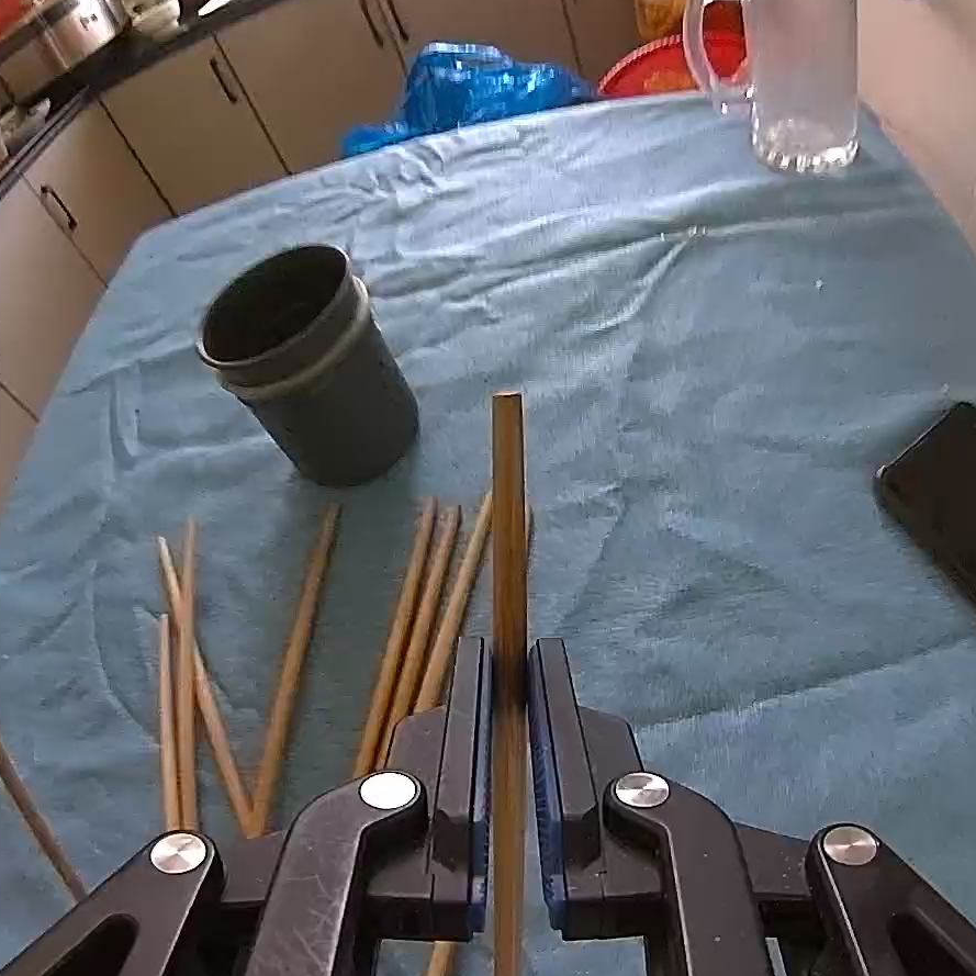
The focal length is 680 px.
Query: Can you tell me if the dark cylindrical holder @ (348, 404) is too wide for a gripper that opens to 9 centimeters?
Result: nope
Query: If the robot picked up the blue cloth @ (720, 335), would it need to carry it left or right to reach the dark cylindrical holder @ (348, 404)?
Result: left
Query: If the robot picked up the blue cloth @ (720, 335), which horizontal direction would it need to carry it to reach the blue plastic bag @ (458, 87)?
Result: left
